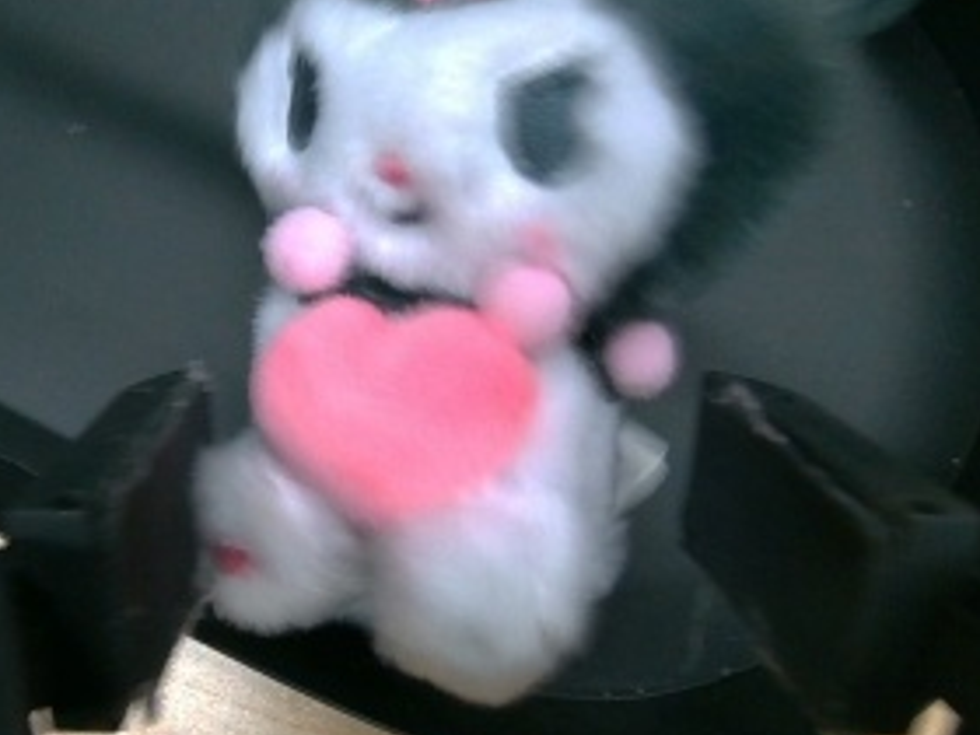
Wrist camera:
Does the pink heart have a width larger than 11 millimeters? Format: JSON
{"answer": true}
